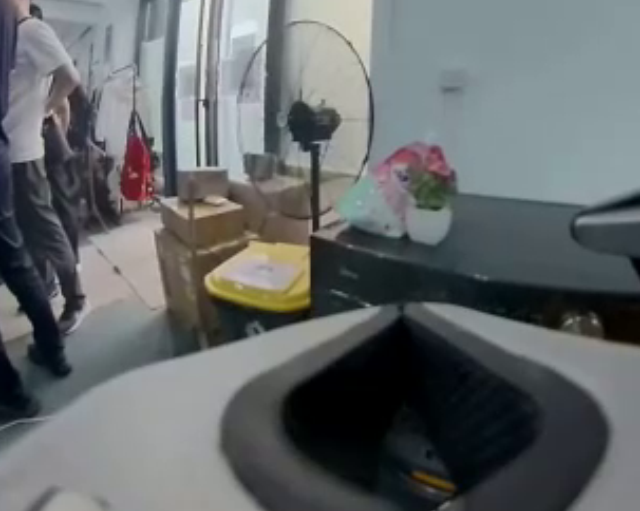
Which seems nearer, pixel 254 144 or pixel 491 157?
pixel 491 157

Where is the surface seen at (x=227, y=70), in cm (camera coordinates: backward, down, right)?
(-217.4, -136.0, -77.7)

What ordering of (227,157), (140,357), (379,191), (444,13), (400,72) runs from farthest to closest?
(227,157) → (140,357) → (400,72) → (444,13) → (379,191)

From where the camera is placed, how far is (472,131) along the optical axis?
1.014 meters

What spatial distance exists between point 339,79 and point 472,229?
4.567 feet

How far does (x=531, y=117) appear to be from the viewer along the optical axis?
86.0cm

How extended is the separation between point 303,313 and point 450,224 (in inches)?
21.31

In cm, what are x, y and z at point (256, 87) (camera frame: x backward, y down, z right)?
(-197.9, -110.9, -47.5)

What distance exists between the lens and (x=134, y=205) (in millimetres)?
2993

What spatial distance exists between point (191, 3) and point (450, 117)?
8.957 feet

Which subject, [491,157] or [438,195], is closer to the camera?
[438,195]

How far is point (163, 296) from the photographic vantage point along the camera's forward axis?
1918mm

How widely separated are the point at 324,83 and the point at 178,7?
6.784 feet

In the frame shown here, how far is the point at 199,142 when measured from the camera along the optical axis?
256.3cm

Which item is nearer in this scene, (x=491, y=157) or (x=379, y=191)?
(x=379, y=191)

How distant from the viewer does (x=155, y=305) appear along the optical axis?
183.5 cm

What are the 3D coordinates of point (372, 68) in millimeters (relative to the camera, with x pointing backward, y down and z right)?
(-1144, -765, 201)

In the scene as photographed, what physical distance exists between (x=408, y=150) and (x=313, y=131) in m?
0.665

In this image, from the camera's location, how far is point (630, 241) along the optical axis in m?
0.154

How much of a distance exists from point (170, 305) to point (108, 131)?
6.649 ft

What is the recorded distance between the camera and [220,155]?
8.249ft

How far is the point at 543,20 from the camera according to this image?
689 mm

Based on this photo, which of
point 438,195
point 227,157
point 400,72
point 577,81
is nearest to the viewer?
point 438,195
